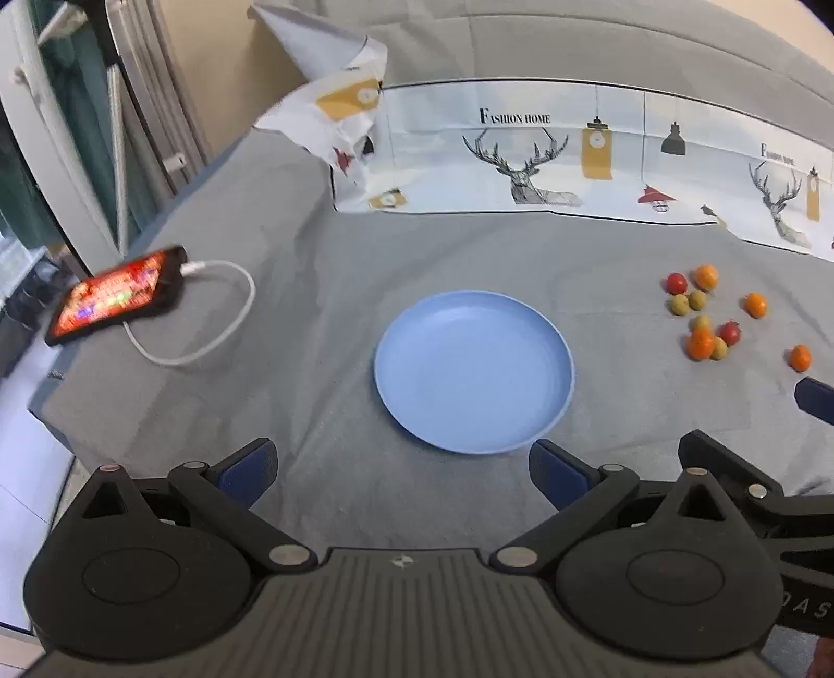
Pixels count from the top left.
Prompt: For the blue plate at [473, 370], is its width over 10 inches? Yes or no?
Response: No

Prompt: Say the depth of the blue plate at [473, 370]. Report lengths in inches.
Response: Approx. 15.4 inches

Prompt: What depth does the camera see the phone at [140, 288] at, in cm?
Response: Approx. 27.0 centimetres

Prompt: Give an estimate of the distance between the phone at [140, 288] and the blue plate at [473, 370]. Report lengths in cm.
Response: Approx. 32.6 centimetres

